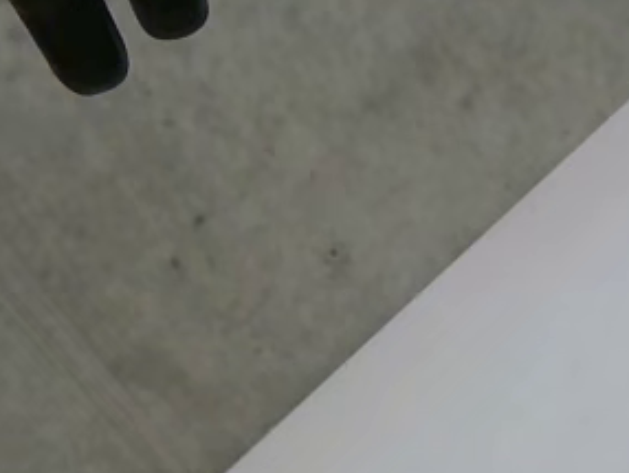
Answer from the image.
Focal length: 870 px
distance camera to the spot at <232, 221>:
707 millimetres
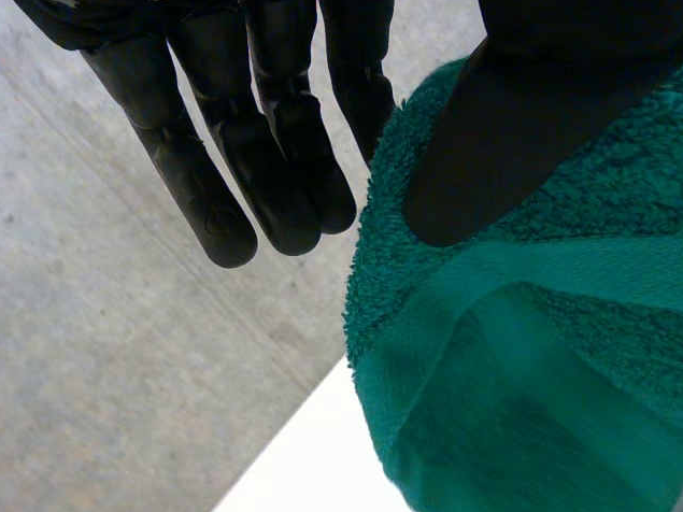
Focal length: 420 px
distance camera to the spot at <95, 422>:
567 millimetres
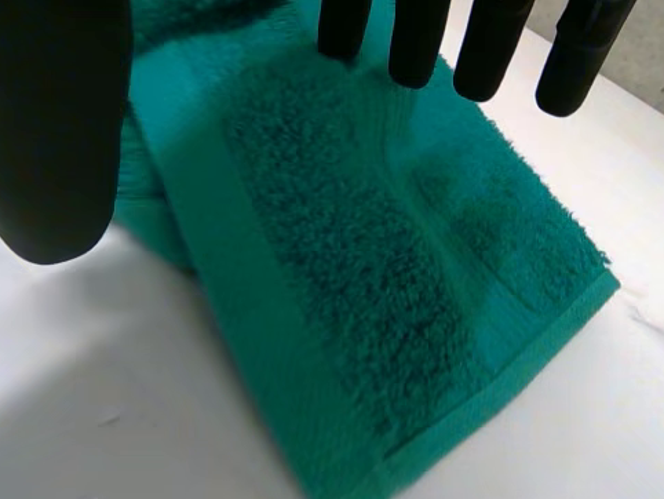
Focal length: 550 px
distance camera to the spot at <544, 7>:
520 millimetres
